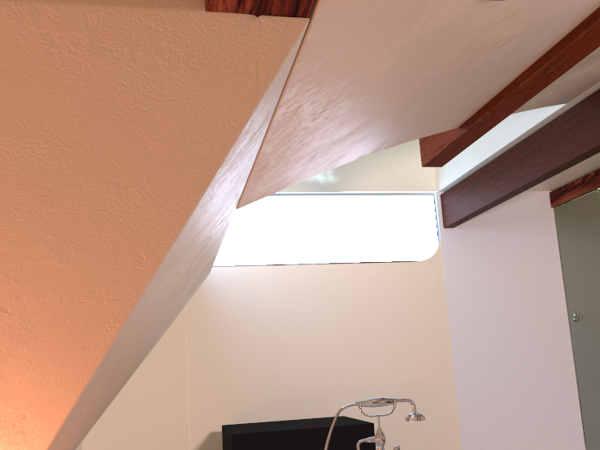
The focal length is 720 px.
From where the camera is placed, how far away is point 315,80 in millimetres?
1178

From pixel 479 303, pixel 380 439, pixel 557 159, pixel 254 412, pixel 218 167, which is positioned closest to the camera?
pixel 218 167

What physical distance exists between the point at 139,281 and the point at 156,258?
7 cm

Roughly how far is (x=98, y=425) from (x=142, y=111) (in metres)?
4.64

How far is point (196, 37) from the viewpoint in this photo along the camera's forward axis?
2.95ft

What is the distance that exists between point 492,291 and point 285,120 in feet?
16.1

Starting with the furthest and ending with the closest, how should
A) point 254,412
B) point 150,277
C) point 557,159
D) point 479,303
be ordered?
point 479,303, point 254,412, point 557,159, point 150,277

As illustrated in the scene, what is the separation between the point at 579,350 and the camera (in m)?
5.79

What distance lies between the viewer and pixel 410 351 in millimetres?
5658

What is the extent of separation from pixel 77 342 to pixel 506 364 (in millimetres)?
4976

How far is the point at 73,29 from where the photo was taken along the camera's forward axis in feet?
2.85

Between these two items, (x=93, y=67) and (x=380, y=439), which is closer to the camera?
(x=93, y=67)

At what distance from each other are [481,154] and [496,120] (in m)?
2.45

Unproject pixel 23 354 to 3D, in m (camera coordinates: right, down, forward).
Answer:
(-0.52, 0.24, 1.36)

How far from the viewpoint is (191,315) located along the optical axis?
5.42m

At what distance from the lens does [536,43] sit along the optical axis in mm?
2080

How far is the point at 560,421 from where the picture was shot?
5.75 m

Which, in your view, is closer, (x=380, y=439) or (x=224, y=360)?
(x=380, y=439)

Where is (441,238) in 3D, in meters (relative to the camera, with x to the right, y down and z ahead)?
(1.17, 0.11, 5.91)

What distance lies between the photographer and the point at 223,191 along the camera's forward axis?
1.33 meters

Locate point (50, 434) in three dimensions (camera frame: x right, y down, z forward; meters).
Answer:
(-0.56, 0.47, 1.62)

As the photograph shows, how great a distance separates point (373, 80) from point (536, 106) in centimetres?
241
